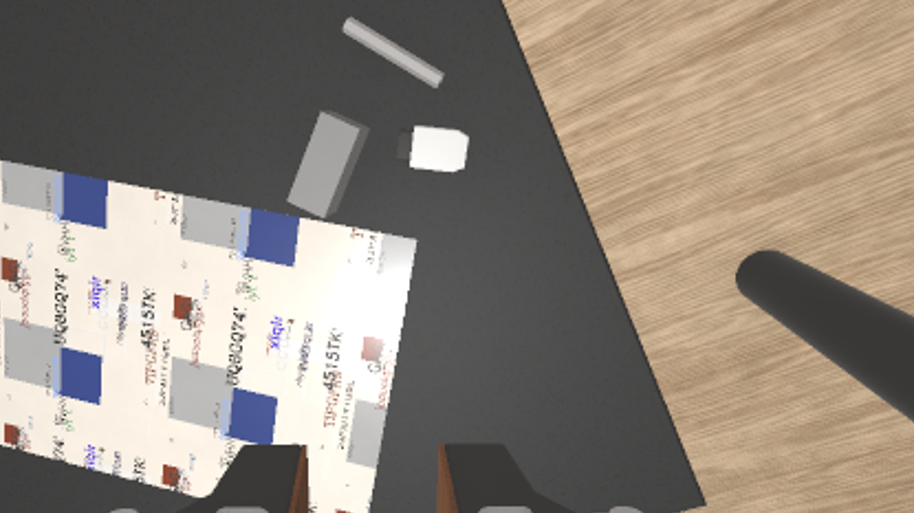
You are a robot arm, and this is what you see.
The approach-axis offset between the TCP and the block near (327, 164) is 25.6 cm.
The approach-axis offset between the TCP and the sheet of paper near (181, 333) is 30.2 cm.
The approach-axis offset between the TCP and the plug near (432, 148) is 26.2 cm.
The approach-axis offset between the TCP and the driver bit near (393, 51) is 27.1 cm.
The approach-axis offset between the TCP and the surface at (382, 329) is 27.6 cm.
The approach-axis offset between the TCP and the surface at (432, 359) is 27.0 cm.
